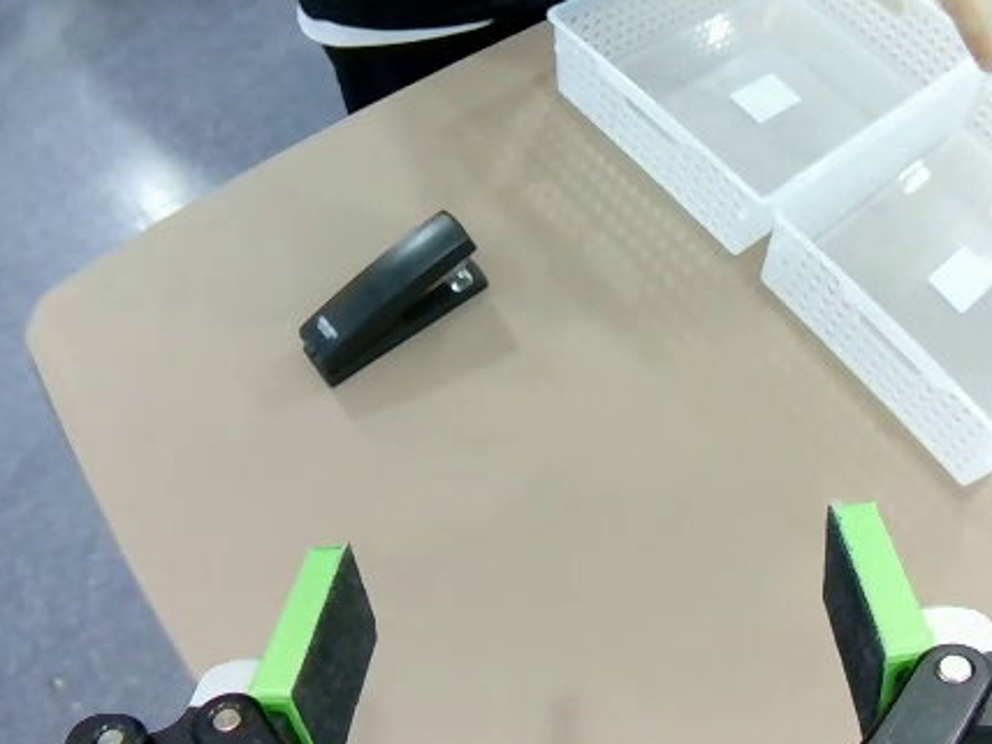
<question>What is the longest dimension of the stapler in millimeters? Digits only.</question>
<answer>116</answer>
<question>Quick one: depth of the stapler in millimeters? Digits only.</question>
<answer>474</answer>
